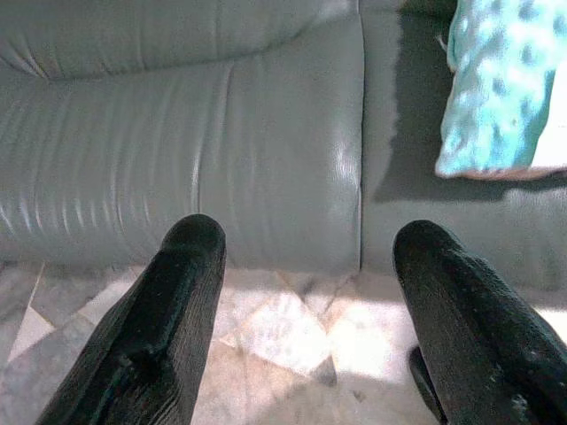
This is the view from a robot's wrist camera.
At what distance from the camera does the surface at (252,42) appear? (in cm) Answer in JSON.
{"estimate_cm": 38}
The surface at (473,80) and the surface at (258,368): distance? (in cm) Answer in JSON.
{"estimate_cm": 66}
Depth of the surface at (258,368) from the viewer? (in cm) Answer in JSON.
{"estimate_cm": 73}
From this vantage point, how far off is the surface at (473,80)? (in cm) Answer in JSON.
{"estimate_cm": 23}
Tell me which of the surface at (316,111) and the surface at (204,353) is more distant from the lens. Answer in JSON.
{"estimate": "surface at (316,111)"}
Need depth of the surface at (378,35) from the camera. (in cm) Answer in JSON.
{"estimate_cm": 34}
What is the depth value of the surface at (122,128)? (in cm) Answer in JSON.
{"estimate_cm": 37}
